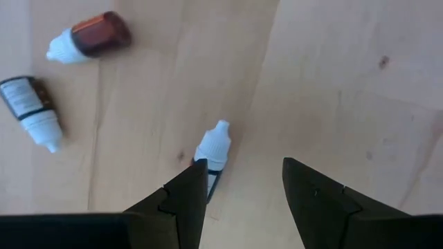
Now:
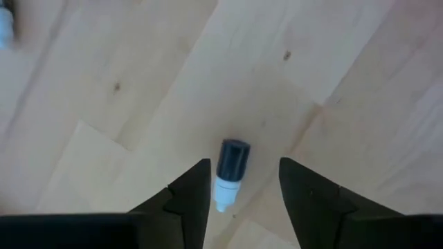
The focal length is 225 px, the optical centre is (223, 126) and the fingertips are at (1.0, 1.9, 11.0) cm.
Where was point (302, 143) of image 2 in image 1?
[431, 164]
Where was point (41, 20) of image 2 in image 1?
[82, 110]
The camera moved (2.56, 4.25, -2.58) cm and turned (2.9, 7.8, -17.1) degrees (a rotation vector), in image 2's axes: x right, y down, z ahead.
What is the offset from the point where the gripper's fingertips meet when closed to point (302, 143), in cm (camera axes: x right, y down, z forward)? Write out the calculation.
Match in image 1: (431, 164)
Lens distortion: small
Corrected for the turn = (431, 164) rotated by (-2.9, -7.8, 17.1) degrees = (364, 222)
Disparity in y = 222 − 143 = 79 px
Pixels from centre = 222 − 126 = 96 px
Depth = (focal length × move down − pixels from centre × move ahead) ÷ disparity = (225 × 4.25 − 96 × (-2.58)) ÷ 79 = (956.25 − (-247.68)) ÷ 79 = 1203.93 ÷ 79 = 15.2 cm
Right of the camera = (x − centre x) × depth ÷ focal length = (302 − 223) × 15.2 ÷ 225 = 5.3 cm
Down from the camera = (y − centre y) × depth ÷ focal length = (143 − 126) × 15.2 ÷ 225 = 1.1 cm
From the fingertips = (right, down, depth) − fingertips = (5.3, 1.1, 15.2) − (1.0, 1.9, 11.0) = (4.3, -0.8, 4.2) cm
Would the fingertips close on that exact spot? no
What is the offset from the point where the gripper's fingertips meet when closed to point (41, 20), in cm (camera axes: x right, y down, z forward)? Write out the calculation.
Match in image 1: (82, 110)
Lens distortion: small
Corrected for the turn = (82, 110) rotated by (-2.9, -7.8, 17.1) degrees = (48, 71)
Disparity in y = 71 − 20 = 51 px
Pixels from centre = 71 − 126 = -55 px
Depth = (focal length × move down − pixels from centre × move ahead) ÷ disparity = (225 × 4.25 − (-55) × (-2.58)) ÷ 51 = (956.25 − 141.9) ÷ 51 = 814.35 ÷ 51 = 16.0 cm
Right of the camera ≈ -13.1 cm
Down from the camera ≈ -7.7 cm
From the fingertips = (right, down, depth) − fingertips = (-13.1, -7.7, 16.0) − (1.0, 1.9, 11.0) = (-14.1, -9.6, 5.0) cm
Would the fingertips close on that exact spot? no
